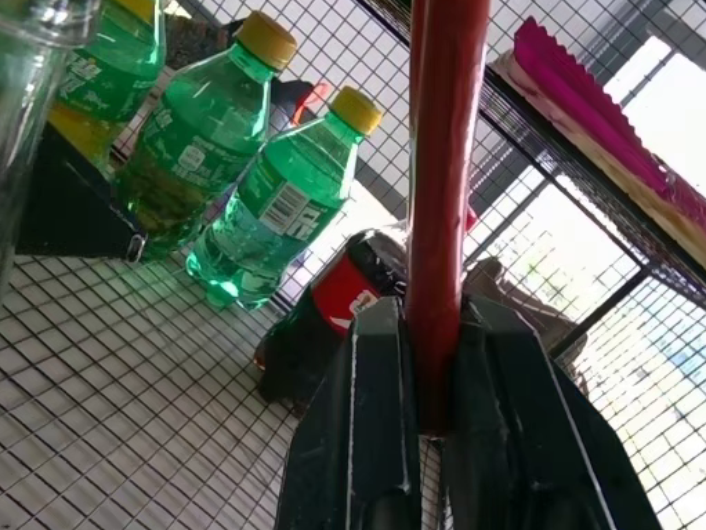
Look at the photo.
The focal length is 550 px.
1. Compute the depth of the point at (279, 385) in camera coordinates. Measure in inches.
Maybe 12.5 inches.
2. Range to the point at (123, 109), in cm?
It's 29.2 centimetres away.
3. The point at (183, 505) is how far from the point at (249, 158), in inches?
Best guess: 7.4 inches.
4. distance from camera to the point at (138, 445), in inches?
I'd estimate 9.5 inches.
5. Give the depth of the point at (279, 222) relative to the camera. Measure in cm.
Looks like 32.8 centimetres.
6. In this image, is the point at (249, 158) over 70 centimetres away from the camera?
No
